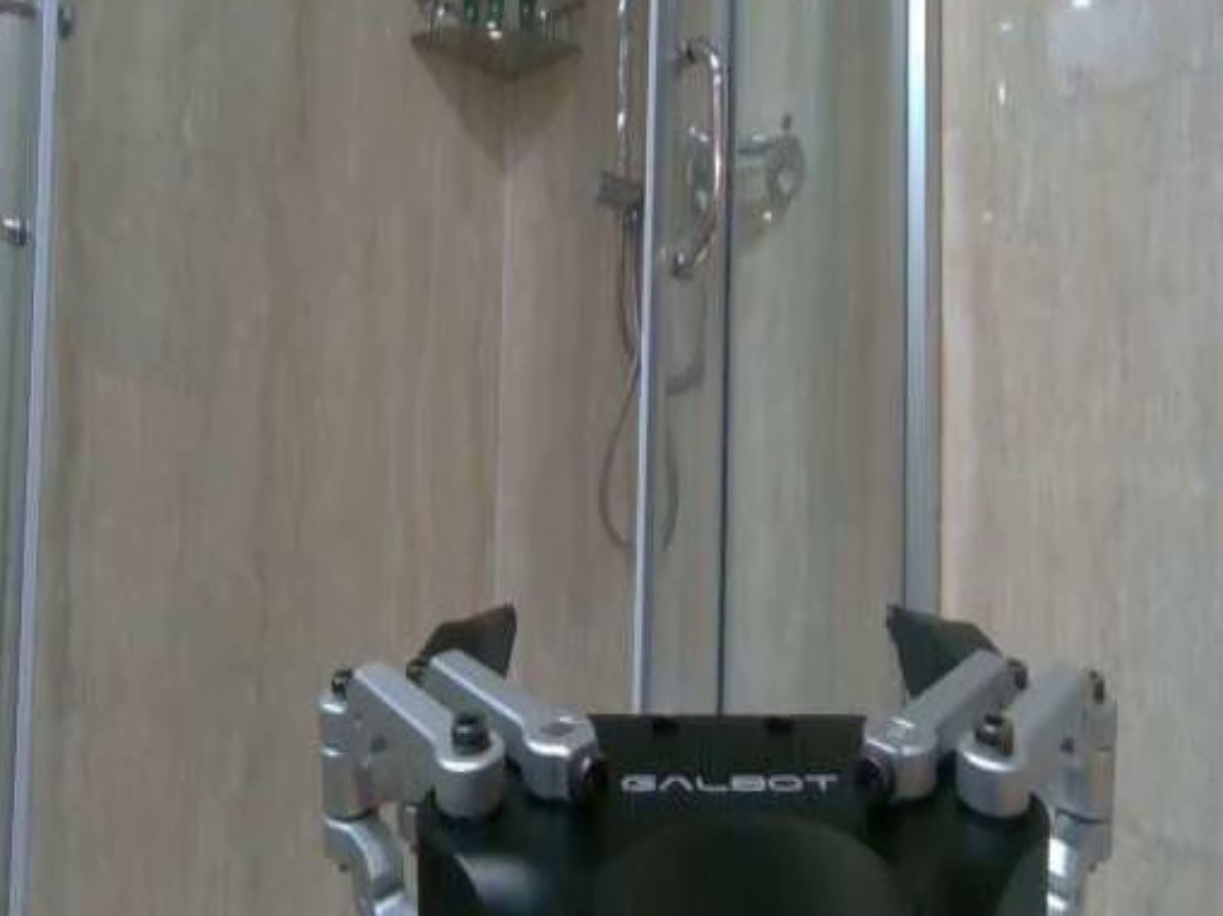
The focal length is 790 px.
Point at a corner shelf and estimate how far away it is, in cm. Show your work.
Pixel: (498, 20)
Edges: (417, 0), (577, 41)
Size in pixels = sqrt((577 - 417)^2 + (41 - 0)^2) = 165 px
Real size: about 30.2 cm
Distance from the camera = focal length * real size / size in pixels = 790 * 30.2 / 165 = 144.6 cm
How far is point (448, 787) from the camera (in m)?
0.129
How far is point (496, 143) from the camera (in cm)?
155.2
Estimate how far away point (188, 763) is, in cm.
114.7
